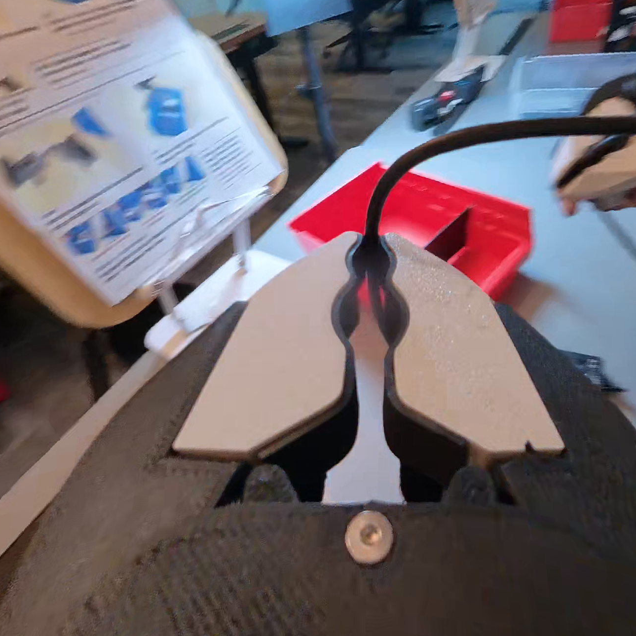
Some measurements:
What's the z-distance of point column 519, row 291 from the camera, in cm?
53.2

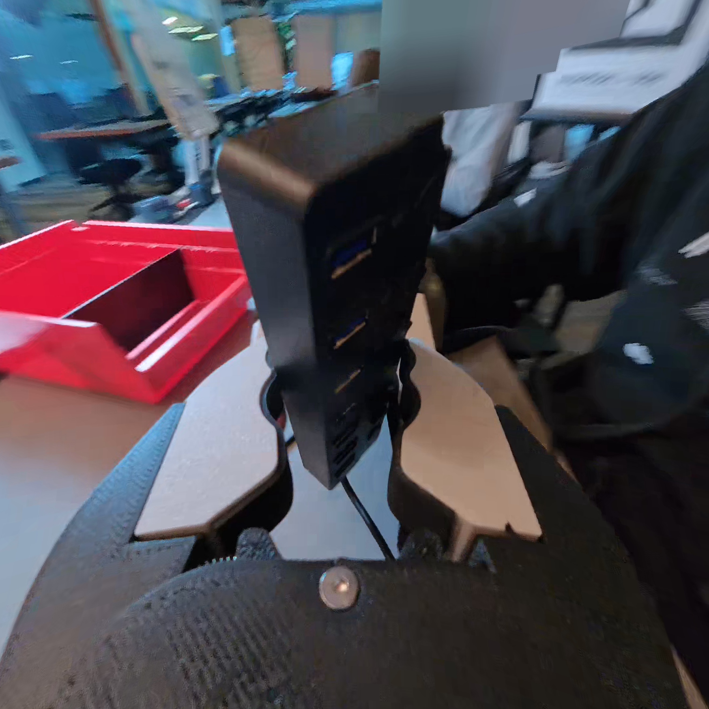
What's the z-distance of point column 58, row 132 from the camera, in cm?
245.1

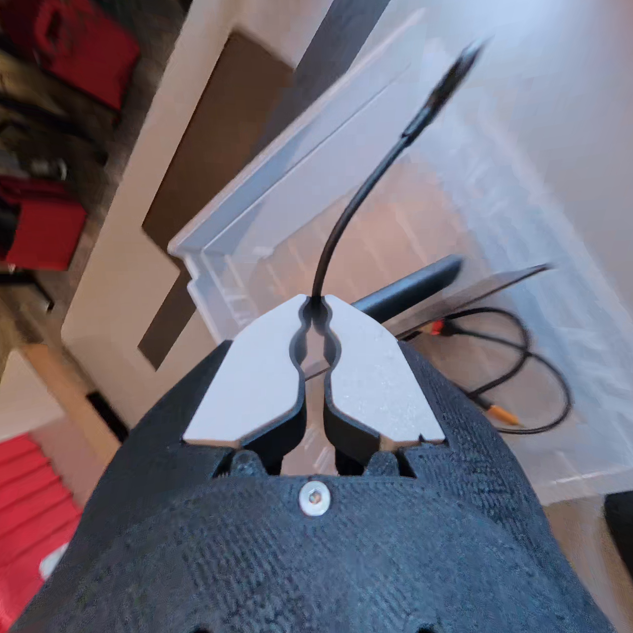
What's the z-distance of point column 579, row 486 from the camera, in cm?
17.5

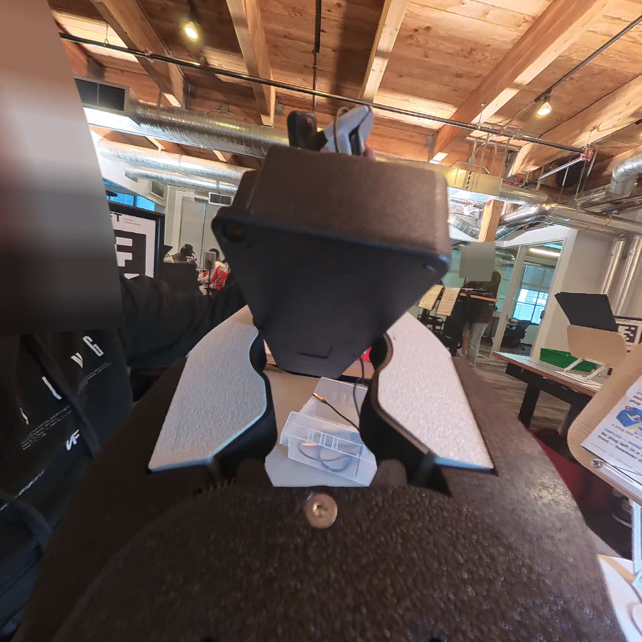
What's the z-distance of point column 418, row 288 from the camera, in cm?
6.3

